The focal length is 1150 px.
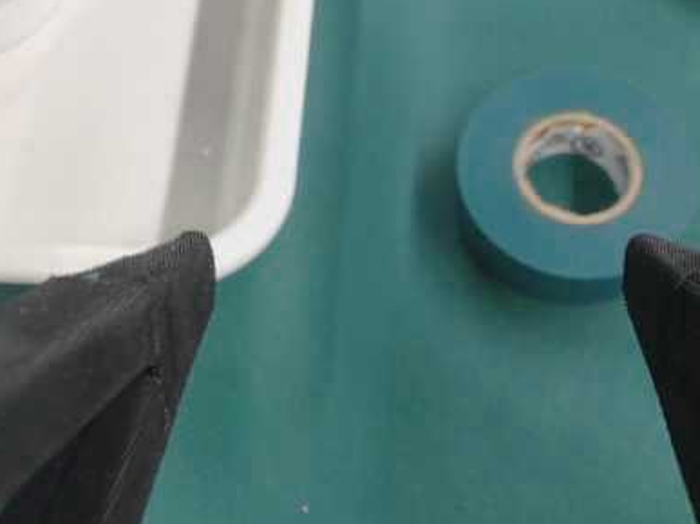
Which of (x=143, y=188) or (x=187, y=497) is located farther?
(x=143, y=188)

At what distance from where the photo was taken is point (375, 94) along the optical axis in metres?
0.361

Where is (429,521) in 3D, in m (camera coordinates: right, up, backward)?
(0.021, -0.068, -0.306)

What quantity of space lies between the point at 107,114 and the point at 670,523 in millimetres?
203

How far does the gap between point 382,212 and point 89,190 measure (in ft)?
0.287

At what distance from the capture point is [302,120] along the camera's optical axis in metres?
0.357

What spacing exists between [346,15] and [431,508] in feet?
0.532

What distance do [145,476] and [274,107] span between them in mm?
184

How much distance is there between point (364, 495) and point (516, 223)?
0.281 feet

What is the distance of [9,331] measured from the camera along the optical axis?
0.118 metres

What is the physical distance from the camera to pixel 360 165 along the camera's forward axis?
0.351 metres

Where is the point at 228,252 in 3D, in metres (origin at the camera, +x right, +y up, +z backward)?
(-0.031, 0.003, -0.294)

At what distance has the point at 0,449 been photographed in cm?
10.0

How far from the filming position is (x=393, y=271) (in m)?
0.336

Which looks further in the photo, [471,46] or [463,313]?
[471,46]

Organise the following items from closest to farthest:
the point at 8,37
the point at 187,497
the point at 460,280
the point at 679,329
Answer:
the point at 679,329 → the point at 187,497 → the point at 460,280 → the point at 8,37

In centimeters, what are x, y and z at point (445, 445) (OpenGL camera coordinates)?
(2.6, -5.0, -31.4)

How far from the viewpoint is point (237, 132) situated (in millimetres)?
346

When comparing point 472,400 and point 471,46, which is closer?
point 472,400

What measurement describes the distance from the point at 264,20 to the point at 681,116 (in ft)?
0.437

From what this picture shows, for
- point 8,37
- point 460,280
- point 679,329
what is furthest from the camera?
point 8,37

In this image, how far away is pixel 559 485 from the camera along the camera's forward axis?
1.015ft

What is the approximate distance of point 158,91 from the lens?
36.0 centimetres
